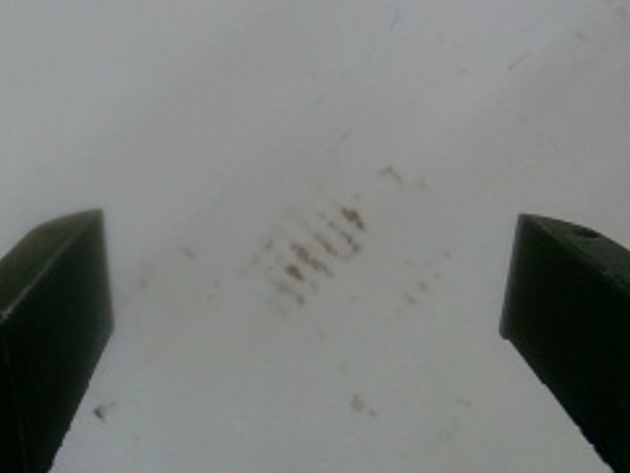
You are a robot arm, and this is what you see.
Measured from the camera, point (286,414) is 31.6 cm away.
Measured in 3D, the distance from the brown smudges at pixel (309,260) to point (286,414) is 8.7 cm.
In this image, the depth of the brown smudges at pixel (309,260) is roughly 32.2 cm.
The estimated depth of point (466,291) from the camera is 32.8 cm.
